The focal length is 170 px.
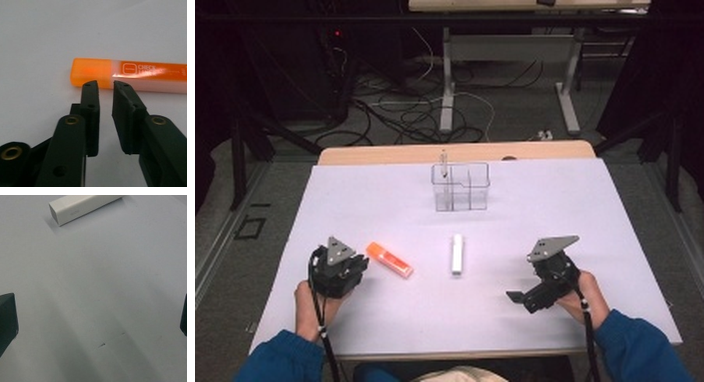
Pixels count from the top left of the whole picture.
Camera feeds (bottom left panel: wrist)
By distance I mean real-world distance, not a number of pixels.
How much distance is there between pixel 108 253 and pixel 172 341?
9.5cm

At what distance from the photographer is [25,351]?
0.127 metres

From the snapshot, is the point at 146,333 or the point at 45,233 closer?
the point at 146,333

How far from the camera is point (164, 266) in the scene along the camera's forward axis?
165mm

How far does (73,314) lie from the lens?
0.142 meters

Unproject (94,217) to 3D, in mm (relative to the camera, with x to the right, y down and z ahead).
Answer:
(1, -81, 191)

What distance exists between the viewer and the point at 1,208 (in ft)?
0.642

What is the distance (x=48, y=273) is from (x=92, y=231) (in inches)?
2.60

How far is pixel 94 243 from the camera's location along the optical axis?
0.175 m

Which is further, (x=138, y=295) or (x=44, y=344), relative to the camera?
(x=138, y=295)

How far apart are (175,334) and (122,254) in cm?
8.5

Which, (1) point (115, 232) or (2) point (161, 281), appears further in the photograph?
(1) point (115, 232)

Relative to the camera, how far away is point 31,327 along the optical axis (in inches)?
5.35

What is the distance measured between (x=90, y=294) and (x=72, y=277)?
2.4 centimetres

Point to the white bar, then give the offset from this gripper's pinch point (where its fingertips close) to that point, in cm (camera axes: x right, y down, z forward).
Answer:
(83, 207), offset (-1.4, -9.3, 6.7)

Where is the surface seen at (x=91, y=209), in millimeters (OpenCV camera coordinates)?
(-2, -89, 189)

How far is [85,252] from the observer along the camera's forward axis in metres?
0.170

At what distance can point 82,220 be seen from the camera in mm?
189
